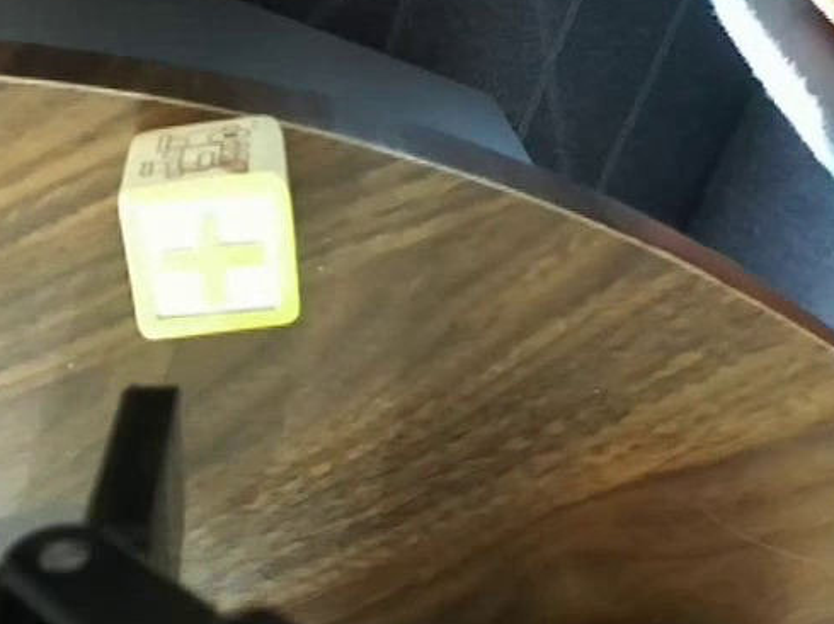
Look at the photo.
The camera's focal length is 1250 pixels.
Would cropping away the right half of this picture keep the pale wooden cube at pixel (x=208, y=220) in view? yes
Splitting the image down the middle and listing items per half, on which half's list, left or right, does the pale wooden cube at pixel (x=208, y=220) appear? left
